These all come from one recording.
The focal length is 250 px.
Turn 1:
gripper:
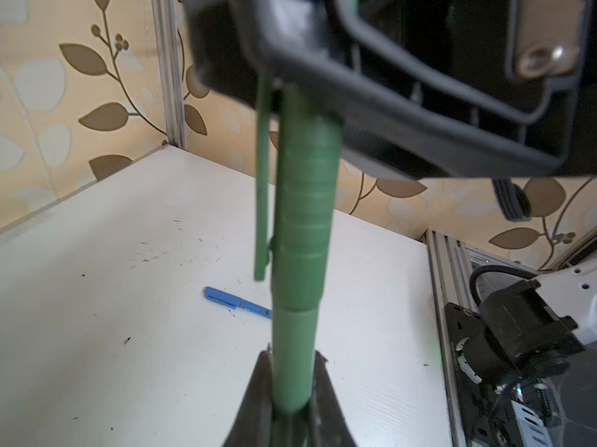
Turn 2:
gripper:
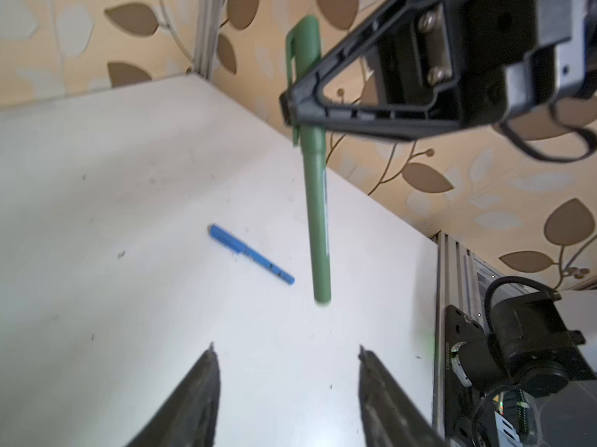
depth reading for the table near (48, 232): 26.8cm
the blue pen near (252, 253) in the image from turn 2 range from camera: 34.9cm
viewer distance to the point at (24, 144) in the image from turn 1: 39.4cm
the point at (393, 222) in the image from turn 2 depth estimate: 55.8cm
